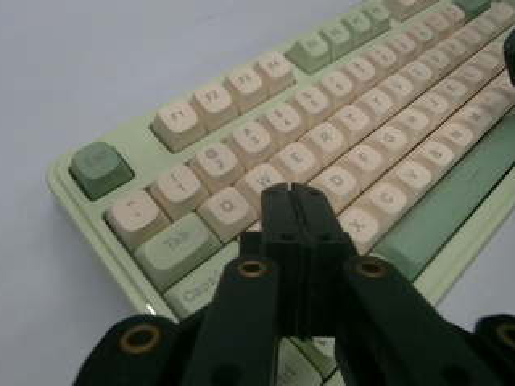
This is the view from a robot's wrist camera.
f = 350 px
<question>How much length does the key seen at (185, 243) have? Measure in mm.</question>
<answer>26 millimetres</answer>
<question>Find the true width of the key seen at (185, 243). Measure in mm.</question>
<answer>17 millimetres</answer>
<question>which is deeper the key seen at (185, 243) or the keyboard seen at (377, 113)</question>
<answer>the keyboard</answer>
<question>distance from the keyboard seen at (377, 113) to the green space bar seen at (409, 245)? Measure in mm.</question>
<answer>69 millimetres</answer>
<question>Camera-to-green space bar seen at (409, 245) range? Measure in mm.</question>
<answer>133 millimetres</answer>
